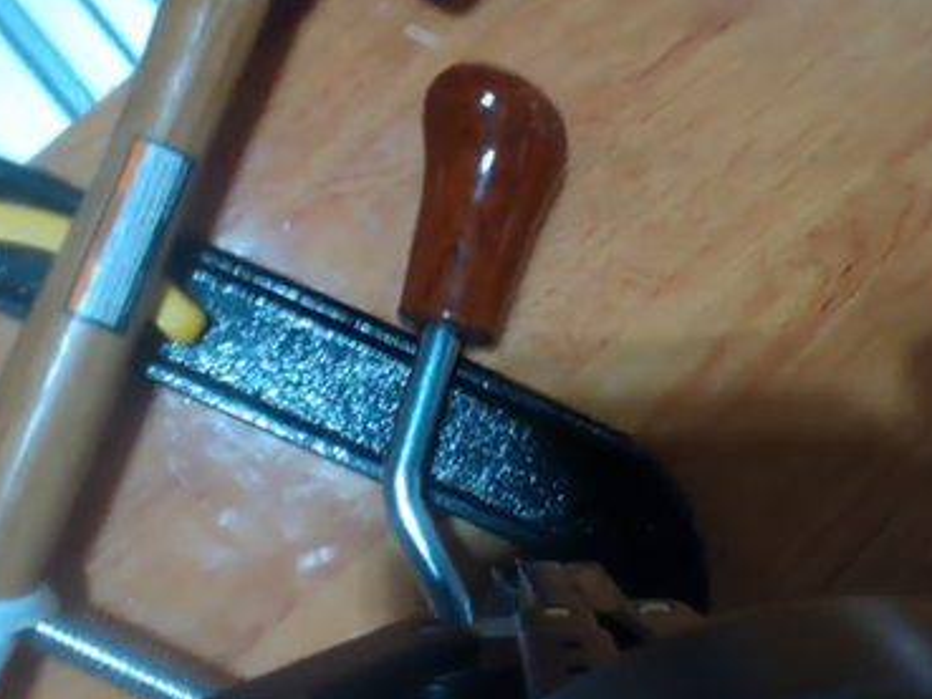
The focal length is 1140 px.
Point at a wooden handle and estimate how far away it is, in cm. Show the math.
Pixel: (496, 132)
Edges: (469, 342), (502, 71)
Apparent size = √((502 - 469)² + (342 - 71)²) = 273 px
Physical size ≈ 7.6 cm
Distance from the camera = focal length · physical size / apparent size = 1140 · 7.6 / 273 = 31.7 cm
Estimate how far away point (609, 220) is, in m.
0.36
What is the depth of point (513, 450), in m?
0.35
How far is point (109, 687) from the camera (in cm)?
36.0
